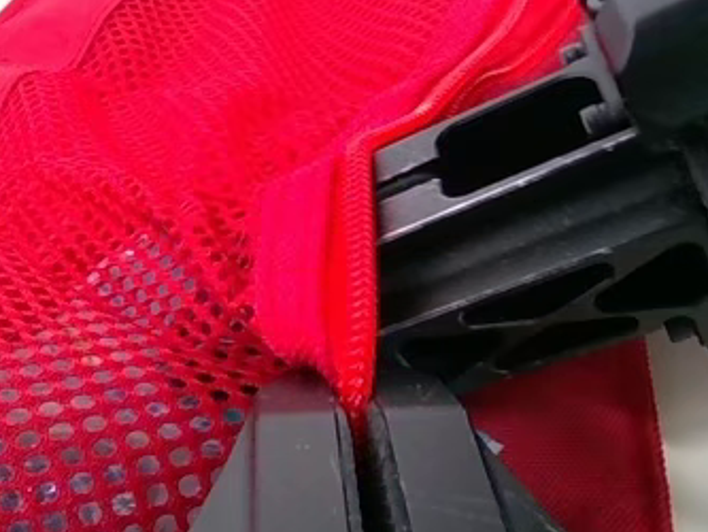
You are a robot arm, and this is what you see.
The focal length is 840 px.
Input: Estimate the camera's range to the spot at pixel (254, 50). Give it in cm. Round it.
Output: 19 cm
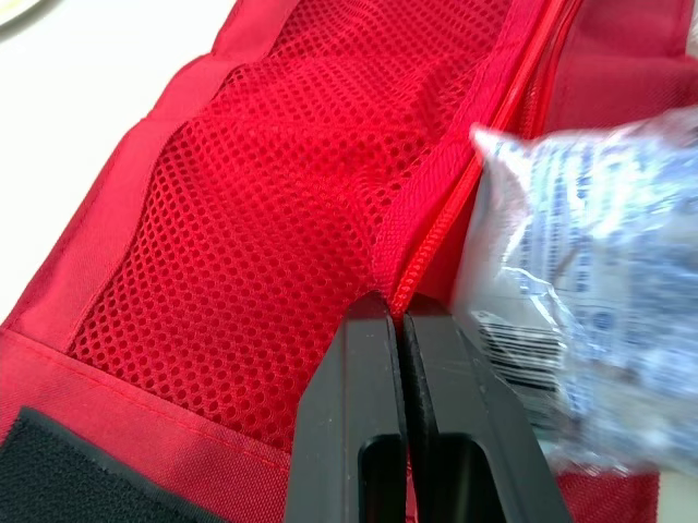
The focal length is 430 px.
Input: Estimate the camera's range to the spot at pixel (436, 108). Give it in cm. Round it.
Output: 12 cm
